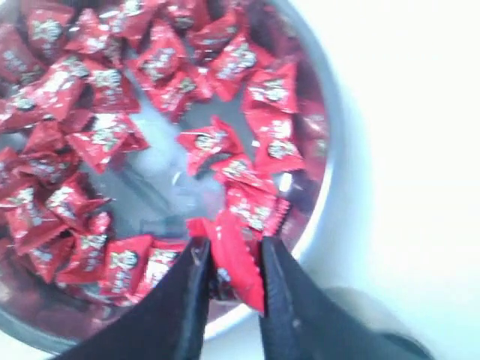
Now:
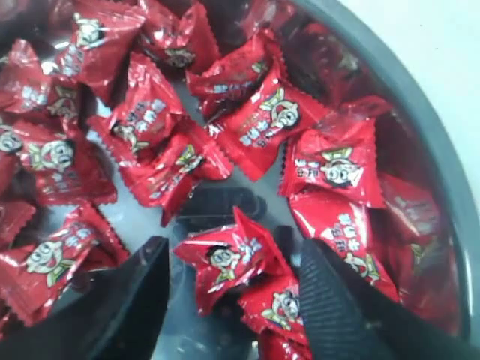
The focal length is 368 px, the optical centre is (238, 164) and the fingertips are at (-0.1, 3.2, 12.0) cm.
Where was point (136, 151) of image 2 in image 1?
[156, 79]
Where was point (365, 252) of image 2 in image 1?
[286, 139]
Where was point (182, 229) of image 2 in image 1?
[179, 127]
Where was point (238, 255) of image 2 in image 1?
[212, 139]
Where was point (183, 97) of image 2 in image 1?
[184, 49]
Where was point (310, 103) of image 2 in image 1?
[262, 53]
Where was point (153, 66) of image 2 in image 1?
[168, 27]
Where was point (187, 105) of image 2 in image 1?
[186, 54]
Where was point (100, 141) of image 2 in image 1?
[132, 75]
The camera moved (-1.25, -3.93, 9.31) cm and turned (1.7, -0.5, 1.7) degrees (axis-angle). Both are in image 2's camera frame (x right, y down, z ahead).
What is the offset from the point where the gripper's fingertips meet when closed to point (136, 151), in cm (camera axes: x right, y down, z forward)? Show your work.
Match in image 1: (156, 79)
Lens distortion: small
Corrected for the turn = (156, 79) rotated by (-1.7, 0.5, -1.7) degrees = (158, 93)
Shift in y = 93 - 151 = -58 px
Pixels from centre = 93 - 164 = -71 px
Depth = (focal length × move down - pixels from centre × move ahead) / shift = (368 × (-3.93) - (-71) × 9.31) / (-58) = (-1446.24 - (-661.01)) / (-58) = -785.23 / (-58) = 13.5 cm
Right of the camera = (x - centre x) × depth / focal length = (136 - 238) × 13.5 / 368 = -3.7 cm
Down from the camera = (y - centre y) × depth / focal length = (151 - 164) × 13.5 / 368 = -0.5 cm
Offset = (right, down, depth) - fingertips = (-3.7, -0.5, 13.5) - (-0.1, 3.2, 12.0) = (-3.6, -3.7, 1.5) cm
Between the fingers? no
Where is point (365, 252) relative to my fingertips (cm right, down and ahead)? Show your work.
Match in image 1: (286, 139)
Lens distortion: small
Corrected for the turn = (286, 139) rotated by (-1.7, 0.5, -1.7) degrees = (289, 148)
Shift in y = 148 - 252 = -104 px
Pixels from centre = 148 - 164 = -16 px
Depth = (focal length × move down - pixels from centre × move ahead) / shift = (368 × (-3.93) - (-16) × 9.31) / (-104) = (-1446.24 - (-148.96)) / (-104) = -1297.28 / (-104) = 12.5 cm
Right of the camera = (x - centre x) × depth / focal length = (365 - 238) × 12.5 / 368 = 4.3 cm
Down from the camera = (y - centre y) × depth / focal length = (252 - 164) × 12.5 / 368 = 3.0 cm
Offset = (right, down, depth) - fingertips = (4.3, 3.0, 12.5) - (-0.1, 3.2, 12.0) = (4.4, -0.2, 0.5) cm
Between the fingers? maybe
